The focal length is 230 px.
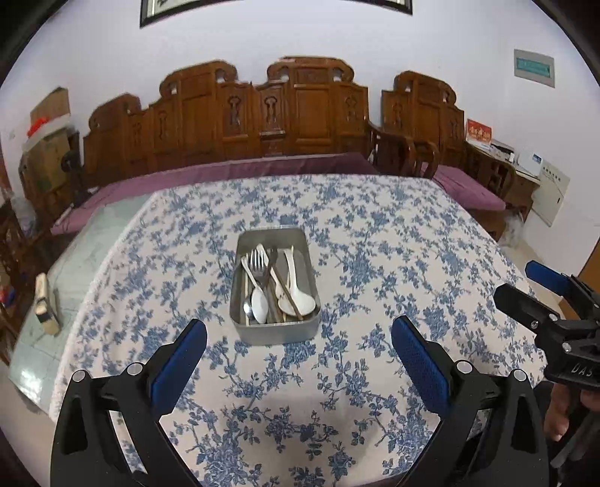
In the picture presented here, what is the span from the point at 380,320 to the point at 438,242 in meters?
0.289

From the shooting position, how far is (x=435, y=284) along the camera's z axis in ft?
1.273

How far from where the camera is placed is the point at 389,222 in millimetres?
543

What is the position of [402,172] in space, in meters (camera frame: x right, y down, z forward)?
(0.442, -0.356, 0.876)

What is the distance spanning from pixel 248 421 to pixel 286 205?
508 millimetres

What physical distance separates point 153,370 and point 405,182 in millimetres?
877

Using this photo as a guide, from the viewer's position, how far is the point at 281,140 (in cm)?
124.8

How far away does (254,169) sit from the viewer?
112.0cm

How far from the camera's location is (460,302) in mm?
350

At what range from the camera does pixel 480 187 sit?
104.4 centimetres

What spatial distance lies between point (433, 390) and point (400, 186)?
2.523 feet

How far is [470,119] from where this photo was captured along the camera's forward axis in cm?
117.1

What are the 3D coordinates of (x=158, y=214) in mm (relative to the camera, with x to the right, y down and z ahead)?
(-426, -123, 594)

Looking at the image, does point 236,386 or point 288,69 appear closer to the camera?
point 236,386

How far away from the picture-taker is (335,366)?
0.930 ft

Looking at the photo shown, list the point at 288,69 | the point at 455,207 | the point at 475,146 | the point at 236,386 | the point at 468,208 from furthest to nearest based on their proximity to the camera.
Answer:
the point at 475,146, the point at 288,69, the point at 468,208, the point at 455,207, the point at 236,386

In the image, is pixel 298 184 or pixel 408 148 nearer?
pixel 298 184

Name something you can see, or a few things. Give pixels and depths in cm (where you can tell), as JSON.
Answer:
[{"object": "white spoon", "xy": [297, 293]}, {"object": "small pale block", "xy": [45, 300]}, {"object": "metal tray", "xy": [276, 333], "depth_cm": 28.9}, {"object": "carved wooden bench", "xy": [307, 112], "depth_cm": 118.8}, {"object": "metal fork", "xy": [258, 264], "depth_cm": 41.3}]
